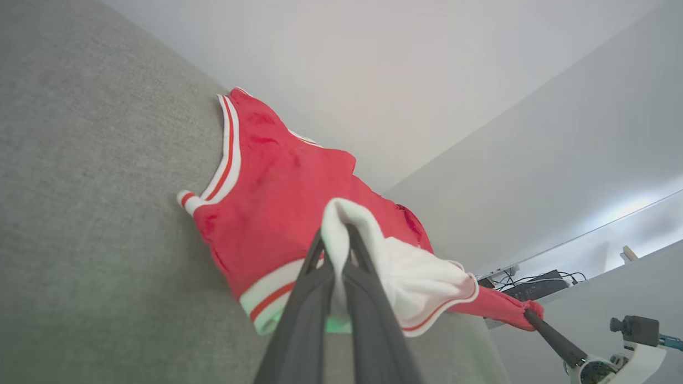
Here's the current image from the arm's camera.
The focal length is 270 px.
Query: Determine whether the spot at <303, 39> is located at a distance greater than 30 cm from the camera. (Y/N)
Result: Y
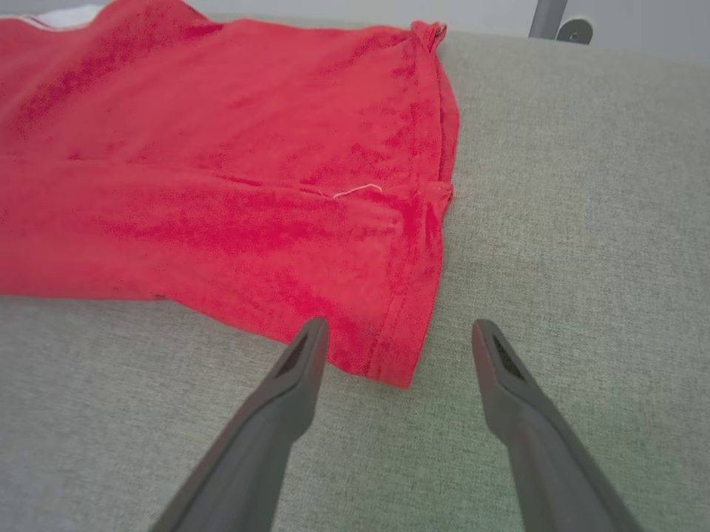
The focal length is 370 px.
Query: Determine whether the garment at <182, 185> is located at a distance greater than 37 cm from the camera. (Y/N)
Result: N
